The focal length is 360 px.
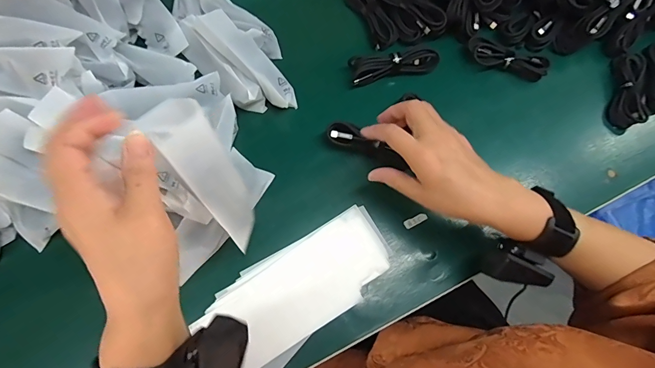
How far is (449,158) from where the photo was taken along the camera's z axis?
1.112 ft

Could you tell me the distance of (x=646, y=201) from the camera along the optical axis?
49.88 inches

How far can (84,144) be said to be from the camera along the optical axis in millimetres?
228

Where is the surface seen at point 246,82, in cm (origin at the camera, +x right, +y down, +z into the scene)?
(-10.2, -12.7, 45.5)

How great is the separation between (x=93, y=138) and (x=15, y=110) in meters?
0.206

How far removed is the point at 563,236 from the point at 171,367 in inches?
13.53

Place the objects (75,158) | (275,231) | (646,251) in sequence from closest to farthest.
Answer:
(75,158) → (646,251) → (275,231)

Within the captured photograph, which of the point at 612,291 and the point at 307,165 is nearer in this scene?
the point at 612,291

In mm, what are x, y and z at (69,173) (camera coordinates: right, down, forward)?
(-152, -6, 213)

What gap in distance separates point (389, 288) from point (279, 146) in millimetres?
230

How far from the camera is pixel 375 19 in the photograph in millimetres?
510

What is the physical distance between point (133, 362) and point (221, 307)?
0.172m

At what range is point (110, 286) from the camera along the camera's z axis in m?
0.208

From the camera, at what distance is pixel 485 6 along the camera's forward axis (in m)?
0.490

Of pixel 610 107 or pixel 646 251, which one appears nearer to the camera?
pixel 646 251

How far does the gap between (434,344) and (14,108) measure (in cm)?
50.4

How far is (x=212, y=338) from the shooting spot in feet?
0.797

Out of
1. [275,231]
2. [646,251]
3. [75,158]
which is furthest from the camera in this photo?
[275,231]

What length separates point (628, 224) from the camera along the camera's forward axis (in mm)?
1263

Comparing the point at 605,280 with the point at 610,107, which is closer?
the point at 605,280

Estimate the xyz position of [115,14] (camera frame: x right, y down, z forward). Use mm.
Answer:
(-266, -213, 453)

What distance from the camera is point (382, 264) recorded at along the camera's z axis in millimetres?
405
